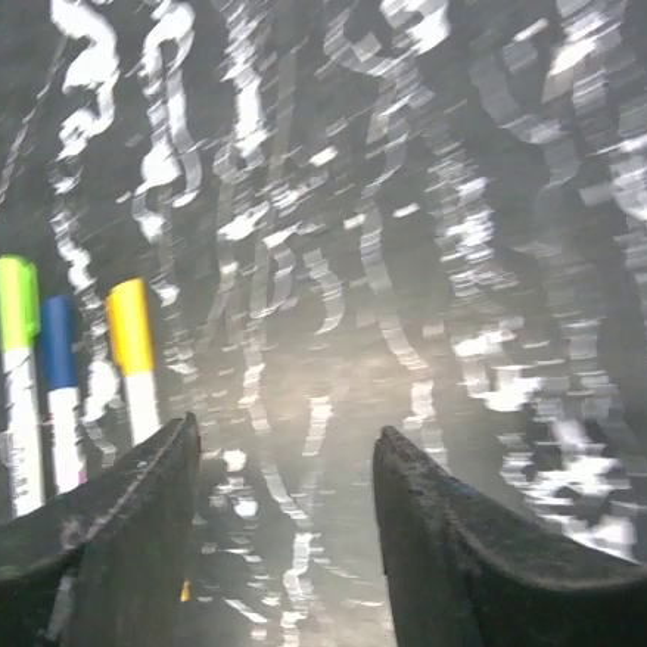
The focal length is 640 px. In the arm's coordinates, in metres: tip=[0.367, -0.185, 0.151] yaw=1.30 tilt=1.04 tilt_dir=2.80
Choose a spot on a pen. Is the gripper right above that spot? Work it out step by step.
Pen: at (14, 268)
Where the gripper would land: (253, 450)
Error right in the image ≈ -0.108 m
Error up in the image ≈ 0.080 m
Image right, in the arm's axes = (cos(yaw), sin(yaw)) = (cos(1.30), sin(1.30)) = (0.267, 0.964)
Image up, in the arm's axes = (-sin(yaw), cos(yaw)) = (-0.964, 0.267)
Move = error right × image right + error up × image up = -0.108 × (0.267, 0.964) + 0.080 × (-0.964, 0.267) = (-0.106, -0.083) m
New position = tip + move = (0.367, -0.185) + (-0.106, -0.083) = (0.261, -0.268) m
Distance to move = √((-0.106)² + (-0.083)²) = 0.135 m
Lined up (within 0.02 m)? 0.135 ≥ 0.02, so no
